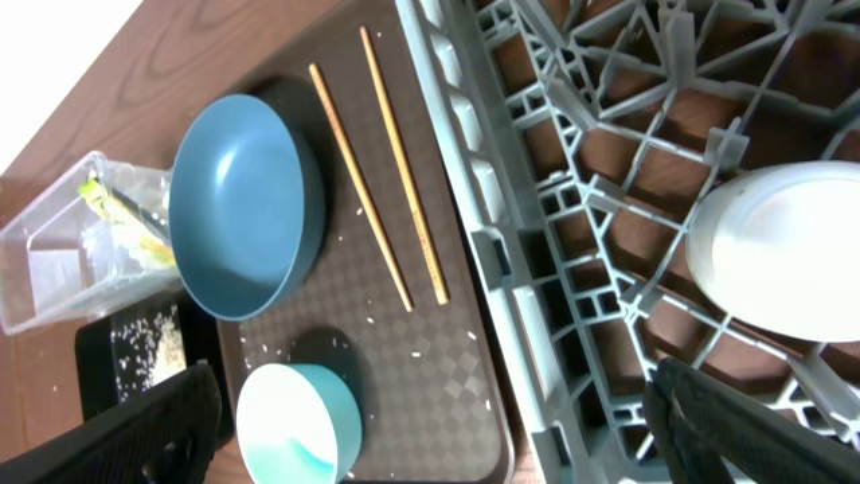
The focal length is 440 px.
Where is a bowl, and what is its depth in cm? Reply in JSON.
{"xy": [246, 188], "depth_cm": 44.6}
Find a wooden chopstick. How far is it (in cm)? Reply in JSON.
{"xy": [359, 183], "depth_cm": 36.6}
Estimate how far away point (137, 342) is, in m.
0.571
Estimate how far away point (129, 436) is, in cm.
6.7
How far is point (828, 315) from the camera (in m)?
0.136
